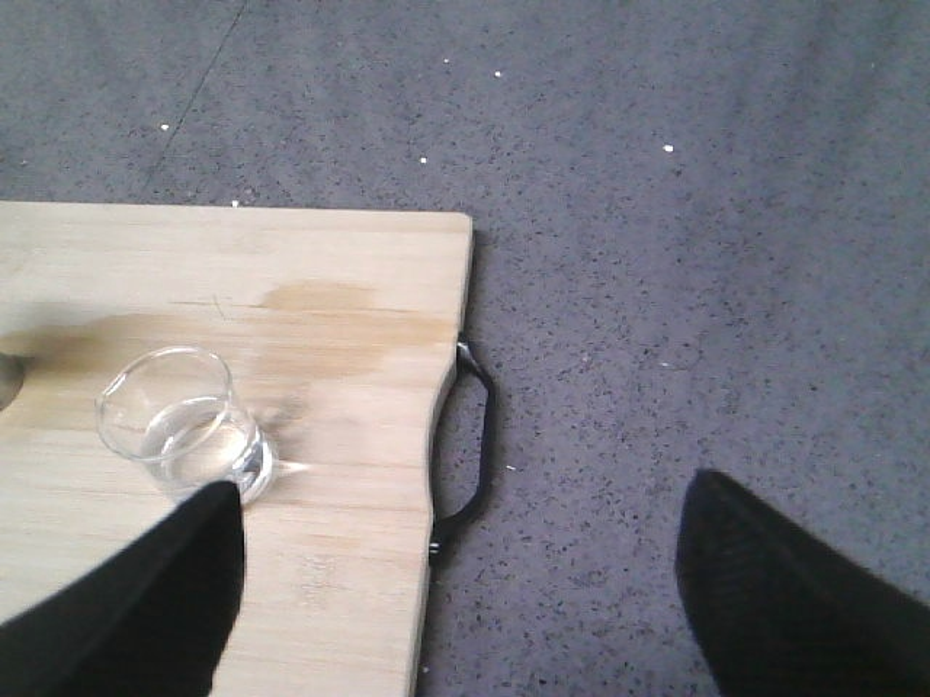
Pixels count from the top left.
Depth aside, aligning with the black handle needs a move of 0.8 centimetres to the left and 10.8 centimetres down.
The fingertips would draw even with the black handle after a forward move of 15.0 centimetres.
